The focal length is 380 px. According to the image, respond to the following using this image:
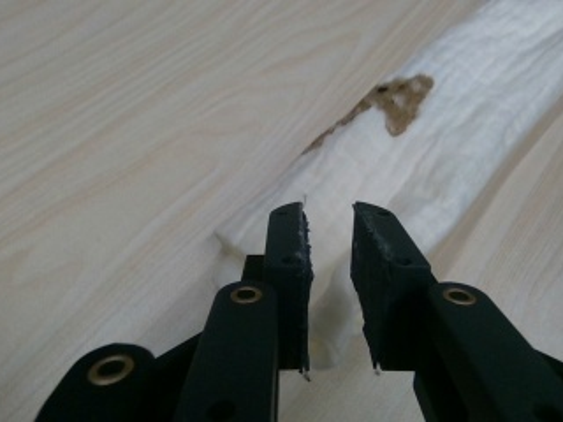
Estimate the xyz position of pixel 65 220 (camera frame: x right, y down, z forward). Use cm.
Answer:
(-9.6, 0.4, 17.3)

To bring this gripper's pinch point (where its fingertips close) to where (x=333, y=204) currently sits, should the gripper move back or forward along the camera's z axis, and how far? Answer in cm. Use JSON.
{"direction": "forward", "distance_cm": 5.2}

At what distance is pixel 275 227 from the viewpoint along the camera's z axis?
0.09 m

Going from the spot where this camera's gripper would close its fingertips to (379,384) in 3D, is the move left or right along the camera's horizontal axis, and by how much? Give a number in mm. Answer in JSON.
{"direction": "right", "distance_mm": 23}

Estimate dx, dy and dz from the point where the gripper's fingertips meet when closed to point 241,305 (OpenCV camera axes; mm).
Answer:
(-21, 10, -43)

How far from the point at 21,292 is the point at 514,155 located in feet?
0.77

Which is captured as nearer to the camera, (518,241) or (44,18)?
(518,241)

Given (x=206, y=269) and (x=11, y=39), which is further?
(x=11, y=39)

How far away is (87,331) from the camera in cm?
15.1

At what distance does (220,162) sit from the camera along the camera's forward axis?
0.19 meters

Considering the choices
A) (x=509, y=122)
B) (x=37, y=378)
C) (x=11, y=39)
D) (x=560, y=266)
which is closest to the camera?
(x=37, y=378)

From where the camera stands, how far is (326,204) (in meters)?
0.17

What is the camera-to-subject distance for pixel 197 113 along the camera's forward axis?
0.20 meters

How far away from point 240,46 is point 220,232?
0.404 ft

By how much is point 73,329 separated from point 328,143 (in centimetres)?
13.1

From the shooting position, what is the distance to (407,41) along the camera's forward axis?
0.763 ft

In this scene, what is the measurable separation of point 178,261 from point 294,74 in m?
0.12

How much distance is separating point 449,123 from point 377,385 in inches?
4.88

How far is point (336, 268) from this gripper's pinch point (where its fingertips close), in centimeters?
4.0

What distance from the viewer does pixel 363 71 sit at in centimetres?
21.9

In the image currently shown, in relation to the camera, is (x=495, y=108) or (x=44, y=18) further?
(x=44, y=18)

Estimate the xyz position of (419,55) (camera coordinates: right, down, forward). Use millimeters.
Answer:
(76, -86, 206)

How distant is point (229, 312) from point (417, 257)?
0.04 m

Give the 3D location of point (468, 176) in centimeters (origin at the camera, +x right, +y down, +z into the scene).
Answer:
(8.5, -1.6, 17.0)

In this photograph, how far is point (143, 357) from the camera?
61 millimetres

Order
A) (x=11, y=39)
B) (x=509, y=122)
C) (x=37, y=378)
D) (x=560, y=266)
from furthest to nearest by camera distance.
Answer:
(x=11, y=39), (x=509, y=122), (x=560, y=266), (x=37, y=378)

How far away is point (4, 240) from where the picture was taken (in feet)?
0.55
